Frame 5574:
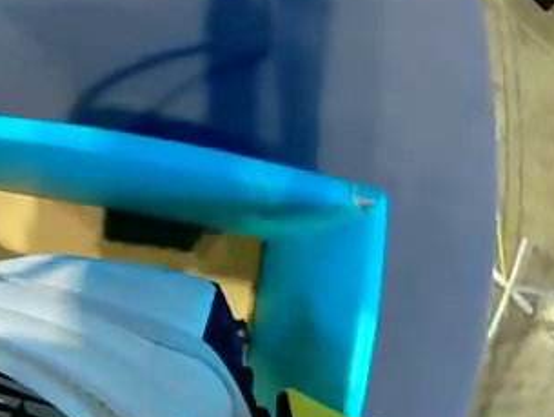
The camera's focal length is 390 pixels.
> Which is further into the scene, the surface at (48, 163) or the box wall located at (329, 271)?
The box wall located at (329, 271).
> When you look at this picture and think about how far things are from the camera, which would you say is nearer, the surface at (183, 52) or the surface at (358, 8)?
The surface at (183, 52).
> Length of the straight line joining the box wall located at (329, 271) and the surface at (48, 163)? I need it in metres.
Approximately 0.123 meters.
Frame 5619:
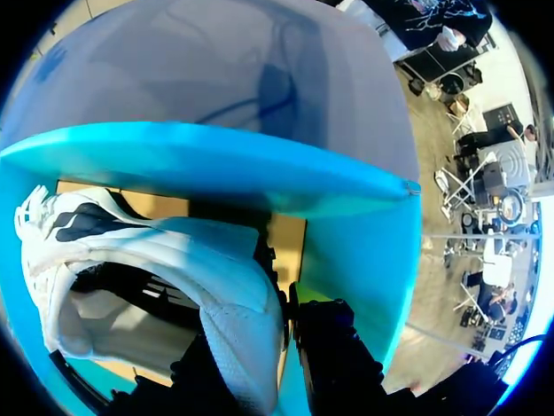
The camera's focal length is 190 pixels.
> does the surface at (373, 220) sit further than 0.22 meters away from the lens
No.
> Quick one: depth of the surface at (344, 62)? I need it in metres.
Approximately 0.260 meters.
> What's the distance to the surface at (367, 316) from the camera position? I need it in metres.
Approximately 0.089 meters.
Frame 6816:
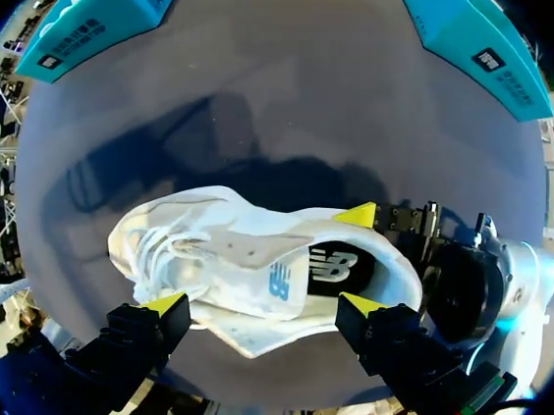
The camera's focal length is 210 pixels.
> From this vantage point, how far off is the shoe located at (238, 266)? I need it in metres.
Approximately 0.104 meters.
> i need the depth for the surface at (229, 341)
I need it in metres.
Approximately 0.106 meters.
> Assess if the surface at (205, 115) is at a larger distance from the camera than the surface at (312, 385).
No.
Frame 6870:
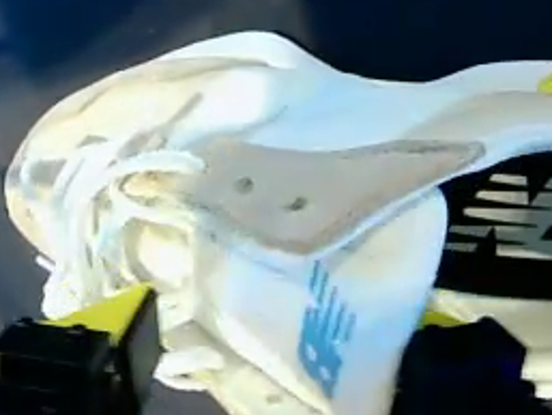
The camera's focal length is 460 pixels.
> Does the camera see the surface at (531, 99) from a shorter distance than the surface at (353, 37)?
Yes.
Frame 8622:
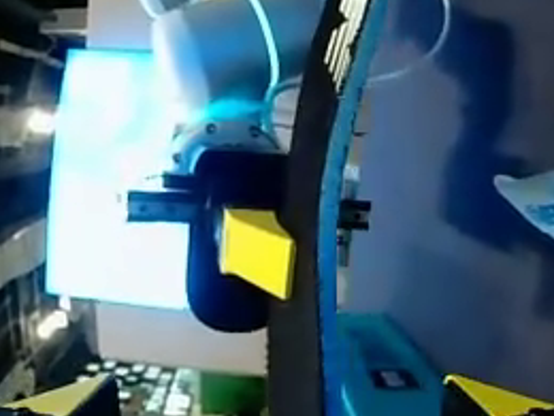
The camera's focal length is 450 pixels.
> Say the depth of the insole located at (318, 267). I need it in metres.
Approximately 0.116 meters.
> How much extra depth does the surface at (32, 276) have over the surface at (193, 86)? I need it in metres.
Approximately 5.834 meters.
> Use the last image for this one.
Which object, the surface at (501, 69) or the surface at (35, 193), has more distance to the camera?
The surface at (35, 193).
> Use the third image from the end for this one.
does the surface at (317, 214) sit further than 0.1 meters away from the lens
Yes.
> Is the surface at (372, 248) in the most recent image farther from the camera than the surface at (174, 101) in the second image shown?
Yes.
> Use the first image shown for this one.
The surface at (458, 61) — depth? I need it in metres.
Approximately 0.356 meters.
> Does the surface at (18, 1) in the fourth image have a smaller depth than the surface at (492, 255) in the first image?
Yes.
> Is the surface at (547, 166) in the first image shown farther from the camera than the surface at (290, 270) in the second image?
Yes.
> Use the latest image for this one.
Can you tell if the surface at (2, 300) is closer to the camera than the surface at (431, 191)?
No.
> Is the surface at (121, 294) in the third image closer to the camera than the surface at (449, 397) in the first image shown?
Yes.
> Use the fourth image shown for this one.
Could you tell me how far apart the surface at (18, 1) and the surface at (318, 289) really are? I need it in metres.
Approximately 0.248 meters.
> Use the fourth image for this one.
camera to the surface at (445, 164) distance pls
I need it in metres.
Approximately 0.081 meters.
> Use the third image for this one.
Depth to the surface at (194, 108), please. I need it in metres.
Approximately 0.204 meters.
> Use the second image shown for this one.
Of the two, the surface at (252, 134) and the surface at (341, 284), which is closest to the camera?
The surface at (252, 134).
